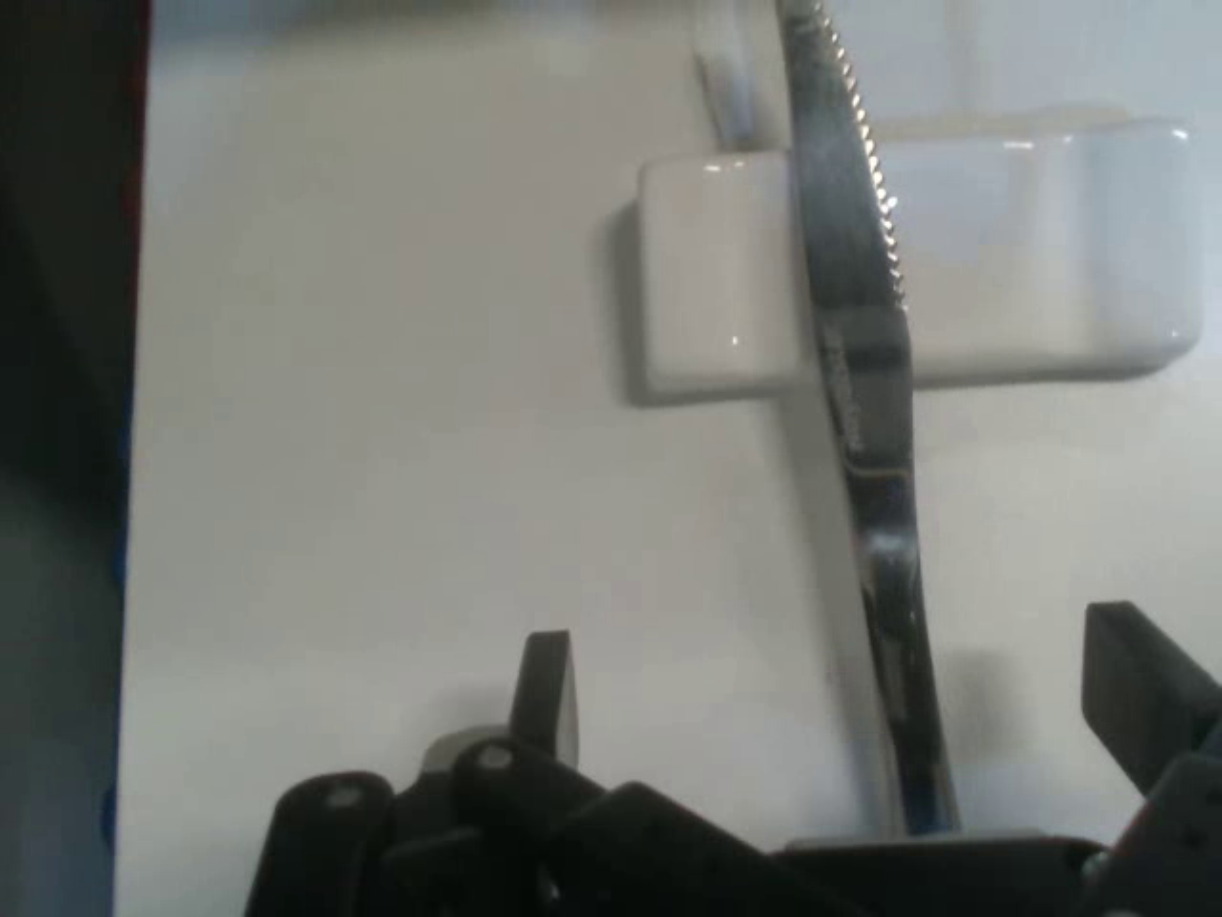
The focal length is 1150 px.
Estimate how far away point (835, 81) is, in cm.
21.9
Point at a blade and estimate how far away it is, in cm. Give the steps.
Pixel: (846, 205)
Edge pixels: (832, 419), (912, 409)
Apparent size = sqrt((912 - 832)^2 + (419 - 409)^2) = 81 px
True size: about 1.5 cm
Depth = focal length * true size / apparent size = 1150 * 1.5 / 81 = 21.3 cm
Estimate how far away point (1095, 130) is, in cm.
21.8
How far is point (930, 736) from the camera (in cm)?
21.6
